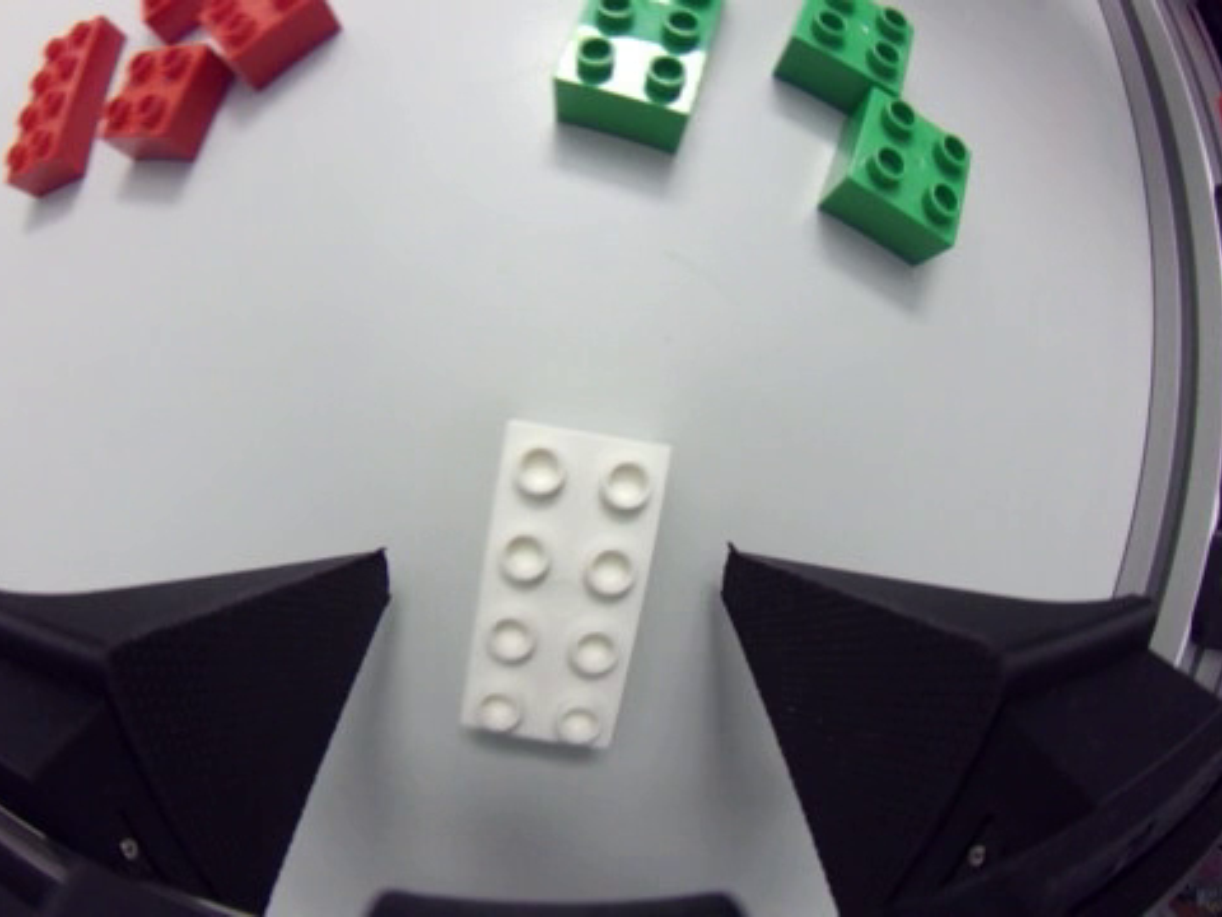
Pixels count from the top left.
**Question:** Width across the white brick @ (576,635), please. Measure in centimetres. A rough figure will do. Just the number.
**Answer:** 3

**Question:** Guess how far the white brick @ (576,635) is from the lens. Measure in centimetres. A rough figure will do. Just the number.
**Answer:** 10

